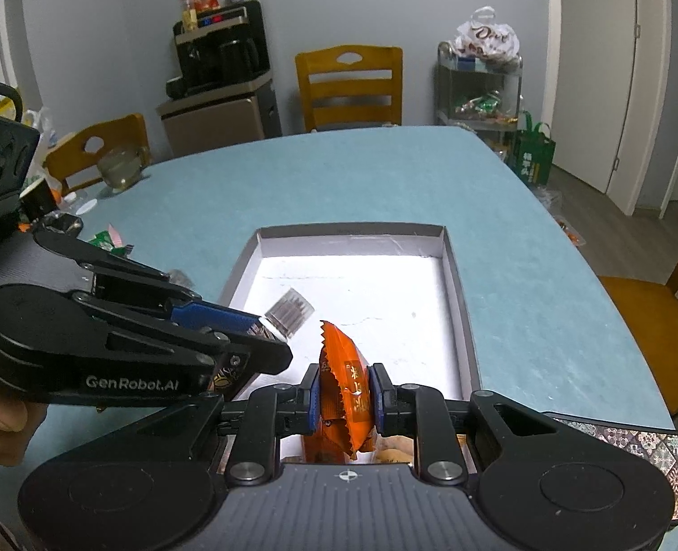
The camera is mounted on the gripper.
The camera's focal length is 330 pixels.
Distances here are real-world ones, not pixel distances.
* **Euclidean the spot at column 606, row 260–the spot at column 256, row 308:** 193.0 cm
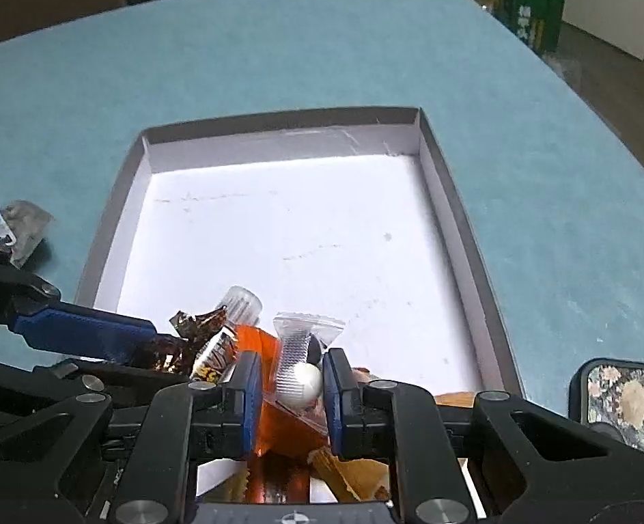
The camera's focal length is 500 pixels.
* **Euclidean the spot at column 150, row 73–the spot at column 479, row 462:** 48.1 cm
